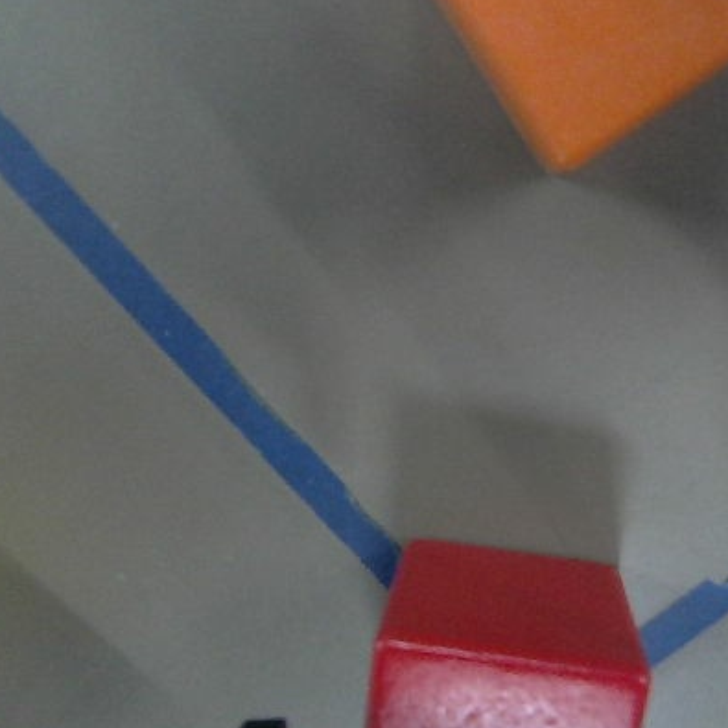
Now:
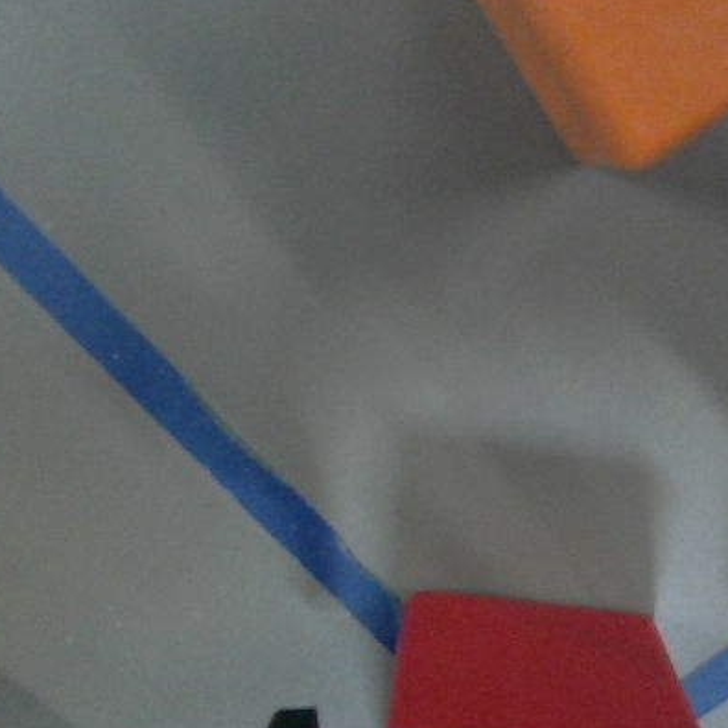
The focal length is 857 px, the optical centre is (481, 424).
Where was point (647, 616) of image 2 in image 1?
[612, 566]
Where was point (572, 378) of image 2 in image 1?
[545, 356]
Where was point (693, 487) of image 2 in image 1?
[651, 451]
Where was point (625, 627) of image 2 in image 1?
[591, 572]
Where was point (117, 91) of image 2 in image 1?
[173, 116]
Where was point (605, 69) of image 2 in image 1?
[540, 95]
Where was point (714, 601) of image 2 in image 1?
[671, 553]
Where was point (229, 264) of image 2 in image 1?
[261, 258]
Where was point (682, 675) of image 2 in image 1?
[643, 618]
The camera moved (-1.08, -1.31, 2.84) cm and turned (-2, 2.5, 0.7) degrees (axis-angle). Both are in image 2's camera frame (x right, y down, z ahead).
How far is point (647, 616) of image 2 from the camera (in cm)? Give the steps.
In image 1: (612, 566)
Lens distortion: small
Corrected for the turn = (612, 566) rotated by (2, -2.5, -0.7) degrees = (575, 533)
Parallax in y = 533 − 616 = -83 px
Pixels from centre = 533 − 424 = 109 px
Depth = (focal length × move down − pixels from centre × move ahead) ÷ parallax = (857 × (-1.31) − 109 × 2.84) ÷ (-83) = (-1122.67 − 309.56) ÷ (-83) = -1432.23 ÷ (-83) = 17.3 cm
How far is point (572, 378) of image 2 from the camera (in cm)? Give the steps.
In image 1: (545, 356)
Lens distortion: small
Corrected for the turn = (545, 356) rotated by (2, -2.5, -0.7) degrees = (507, 325)
Parallax in x = 507 − 572 = -65 px
Pixels from centre = 507 − 481 = 26 px
Depth = (focal length × move right − pixels from centre × move ahead) ÷ parallax = (857 × (-1.08) − 26 × 2.84) ÷ (-65) = (-925.56 − 73.84) ÷ (-65) = -999.4 ÷ (-65) = 15.4 cm
